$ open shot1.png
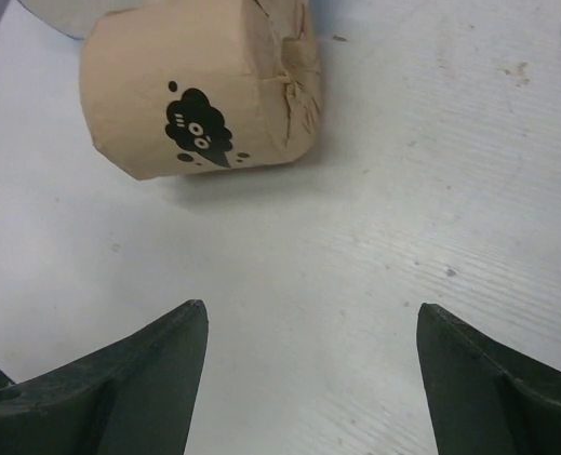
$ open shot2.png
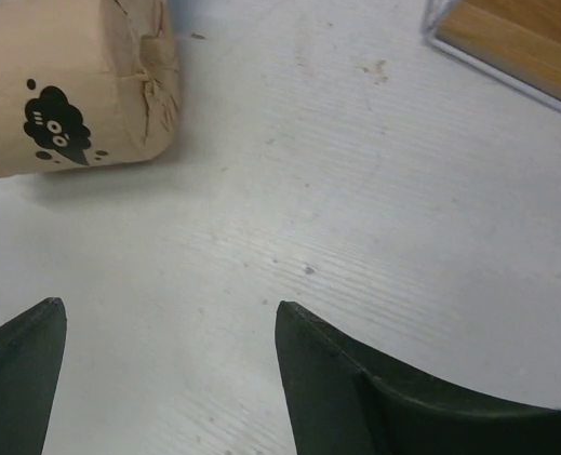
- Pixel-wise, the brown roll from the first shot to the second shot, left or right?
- left
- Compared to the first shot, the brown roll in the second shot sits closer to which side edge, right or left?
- left
